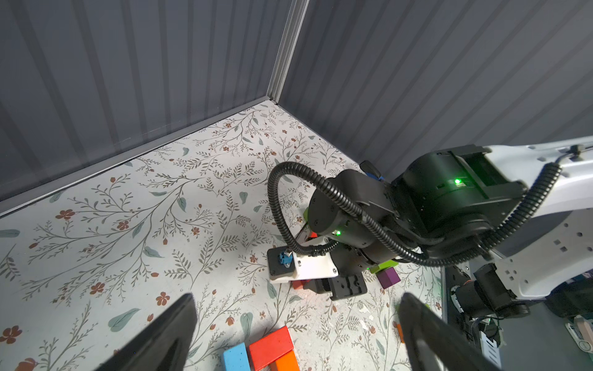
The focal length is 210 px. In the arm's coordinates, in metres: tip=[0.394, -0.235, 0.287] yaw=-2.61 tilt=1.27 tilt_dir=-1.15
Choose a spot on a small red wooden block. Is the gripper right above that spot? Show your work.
Small red wooden block: pixel (275, 345)
Spot straight below the gripper: (228, 369)
Gap right in the image ≈ 0.054 m
Gap up in the image ≈ 0.023 m
Image right, in the arm's axes = (cos(yaw), sin(yaw)) = (cos(-2.61), sin(-2.61)) = (-0.862, -0.507)
Image up, in the arm's axes = (-sin(yaw), cos(yaw)) = (0.507, -0.862)
Move = gap right × image right + gap up × image up = 0.054 × (-0.862, -0.507) + 0.023 × (0.507, -0.862) = (-0.035, -0.047) m
New position = tip + move = (0.394, -0.235) + (-0.035, -0.047) = (0.359, -0.282) m
Length of the move = √((-0.035)² + (-0.047)²) = 0.059 m
Lined up (within 0.02 m)? 0.059 ≥ 0.02, so no
